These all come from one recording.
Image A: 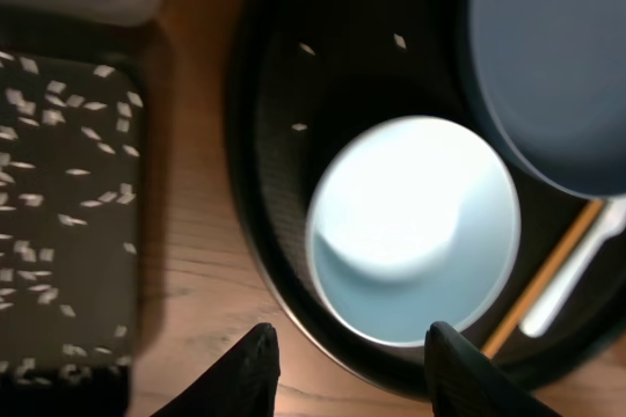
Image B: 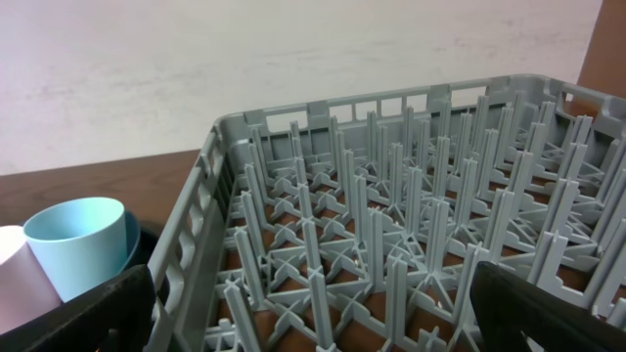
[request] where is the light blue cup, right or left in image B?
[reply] left
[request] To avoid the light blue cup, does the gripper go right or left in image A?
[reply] left
